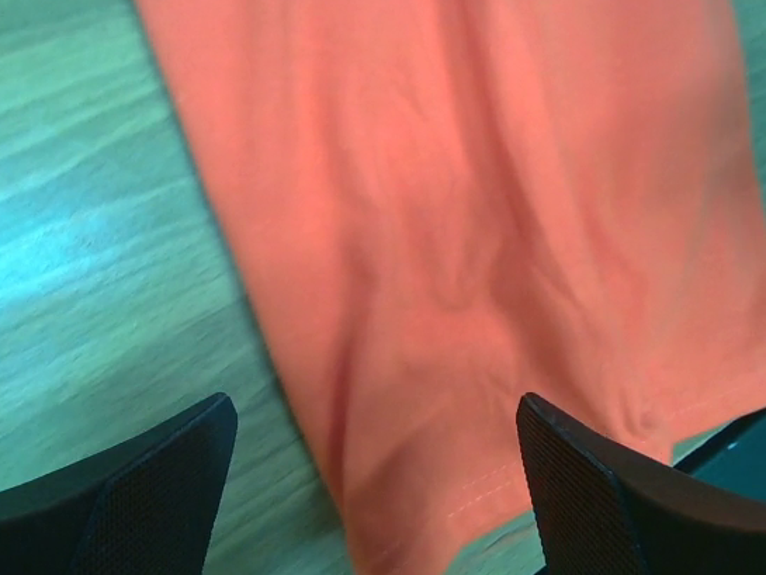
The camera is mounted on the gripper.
Q1. The orange cloth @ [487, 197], relative to the gripper: left side or right side? Format: JSON
A1. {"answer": "right"}

Q2. Is the orange cloth beyond where the jaws end up after a 0.11 metres advance along their pointing direction? Format: JSON
A2. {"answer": false}

